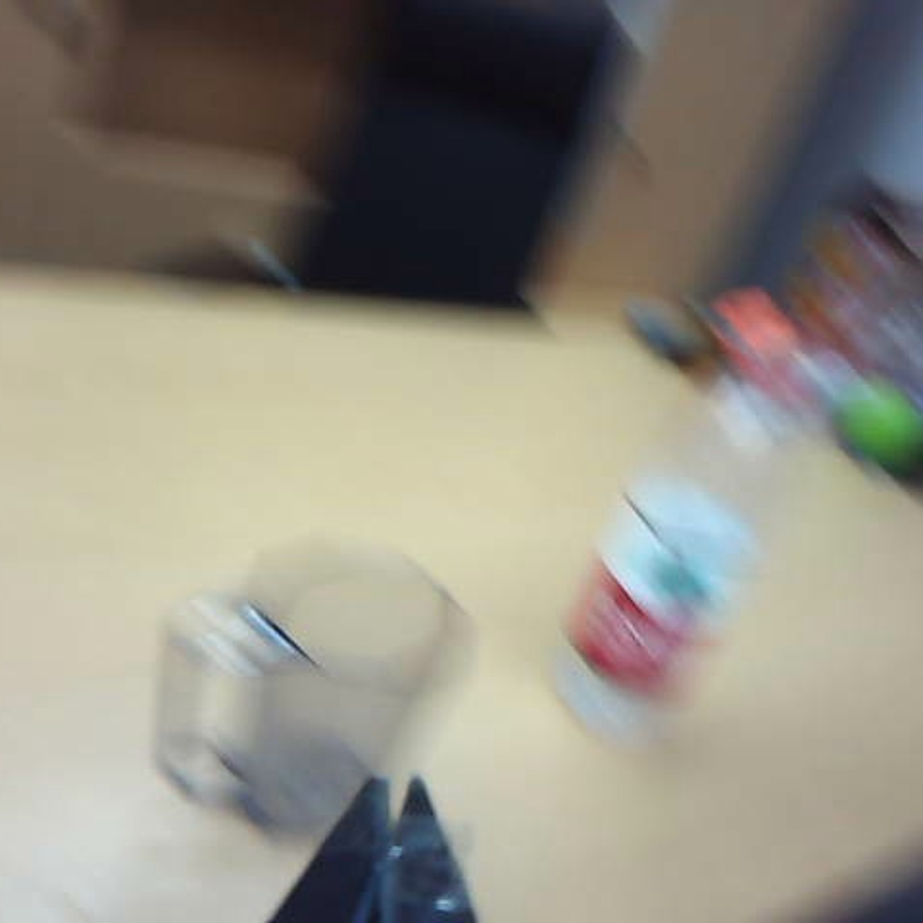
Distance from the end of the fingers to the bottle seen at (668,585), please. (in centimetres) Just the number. 36.0
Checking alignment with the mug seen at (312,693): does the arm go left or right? left
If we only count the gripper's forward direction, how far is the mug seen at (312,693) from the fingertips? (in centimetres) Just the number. 17.2
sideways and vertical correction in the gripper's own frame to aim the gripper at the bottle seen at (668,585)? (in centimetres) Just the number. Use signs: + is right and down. 10.1, 18.7
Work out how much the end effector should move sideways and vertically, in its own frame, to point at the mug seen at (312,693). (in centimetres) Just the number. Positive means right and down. -5.3, 14.7
